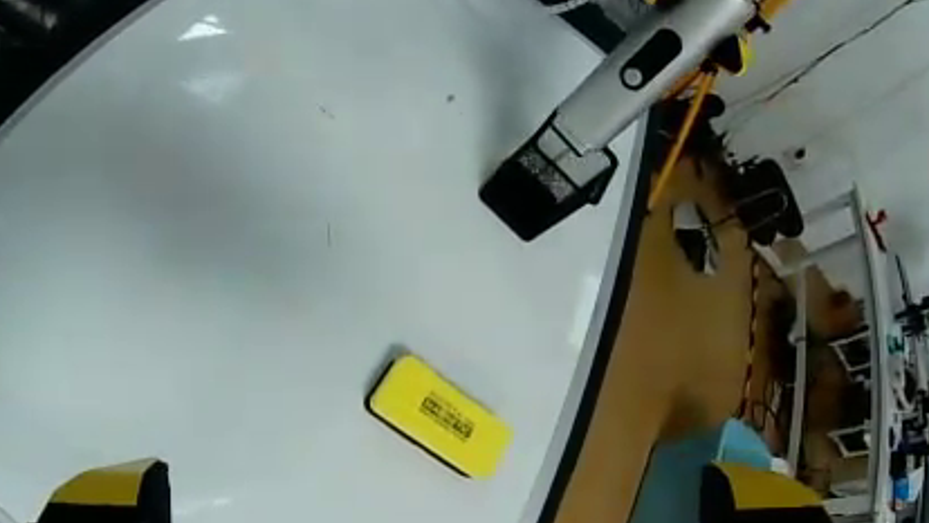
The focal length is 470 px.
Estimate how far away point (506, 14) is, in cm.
59.5
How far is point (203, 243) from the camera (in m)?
0.33
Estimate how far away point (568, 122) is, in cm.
34.9
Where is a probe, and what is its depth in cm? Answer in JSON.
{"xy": [658, 52], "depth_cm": 26.6}
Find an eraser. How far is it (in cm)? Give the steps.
Location: (438, 416)
Endpoints: (420, 447), (461, 390)
Apparent size = √((461 − 420)² + (447 − 390)²) = 70 px
Actual size ≈ 5.3 cm
Depth = focal length × actual size / apparent size = 470 × 5.3 / 70 = 35.6 cm
